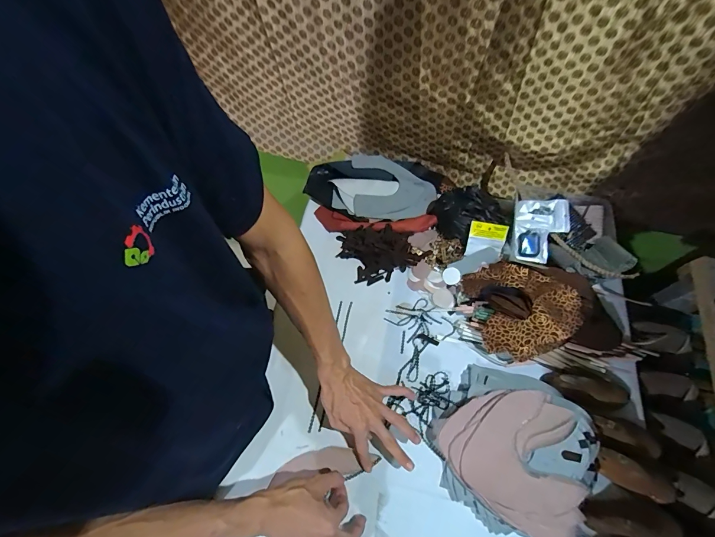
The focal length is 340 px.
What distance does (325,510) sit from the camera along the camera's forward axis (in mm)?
443

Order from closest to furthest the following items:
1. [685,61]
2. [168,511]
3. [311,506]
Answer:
[168,511]
[311,506]
[685,61]

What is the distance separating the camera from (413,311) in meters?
0.667

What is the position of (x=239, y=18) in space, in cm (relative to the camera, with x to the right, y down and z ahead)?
(-22.5, -47.4, 63.9)

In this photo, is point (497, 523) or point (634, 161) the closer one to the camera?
point (497, 523)

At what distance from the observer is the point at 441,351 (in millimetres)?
637

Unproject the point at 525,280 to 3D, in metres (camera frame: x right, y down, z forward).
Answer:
(0.306, 0.021, 0.616)

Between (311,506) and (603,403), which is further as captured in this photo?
(603,403)

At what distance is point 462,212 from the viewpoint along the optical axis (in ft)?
2.228

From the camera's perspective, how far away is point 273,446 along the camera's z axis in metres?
0.555

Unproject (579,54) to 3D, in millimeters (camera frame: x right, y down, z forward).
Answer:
(344, -331, 521)

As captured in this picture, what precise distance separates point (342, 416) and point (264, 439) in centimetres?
15.5

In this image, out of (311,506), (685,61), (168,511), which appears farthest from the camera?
(685,61)

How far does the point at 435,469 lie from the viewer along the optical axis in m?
0.547

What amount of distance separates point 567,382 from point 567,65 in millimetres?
518

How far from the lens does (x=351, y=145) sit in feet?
2.823

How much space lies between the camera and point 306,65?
2.226 feet

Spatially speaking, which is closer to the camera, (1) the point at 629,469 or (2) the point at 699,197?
(1) the point at 629,469

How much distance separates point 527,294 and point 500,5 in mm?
457

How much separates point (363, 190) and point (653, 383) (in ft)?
2.259

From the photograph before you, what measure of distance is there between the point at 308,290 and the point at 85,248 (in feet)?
0.749

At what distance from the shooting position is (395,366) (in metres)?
0.621

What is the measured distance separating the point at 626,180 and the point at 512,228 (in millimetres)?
246
